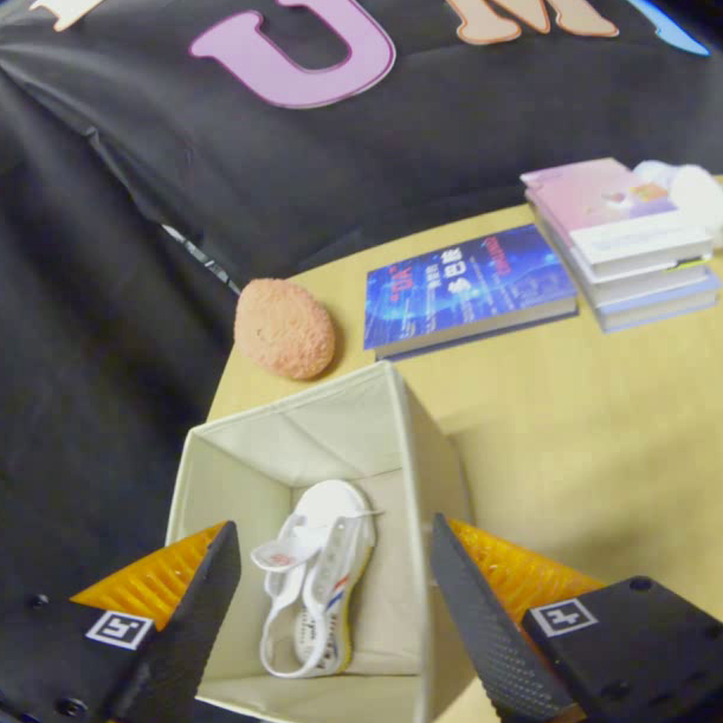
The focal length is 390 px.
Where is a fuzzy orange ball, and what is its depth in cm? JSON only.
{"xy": [284, 328], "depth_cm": 49.4}
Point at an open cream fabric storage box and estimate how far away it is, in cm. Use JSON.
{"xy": [415, 462], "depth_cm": 20.0}
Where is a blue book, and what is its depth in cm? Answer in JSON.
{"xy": [463, 286], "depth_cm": 44.7}
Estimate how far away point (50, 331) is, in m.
0.507
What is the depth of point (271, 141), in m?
0.583
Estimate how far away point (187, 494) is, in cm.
28.3
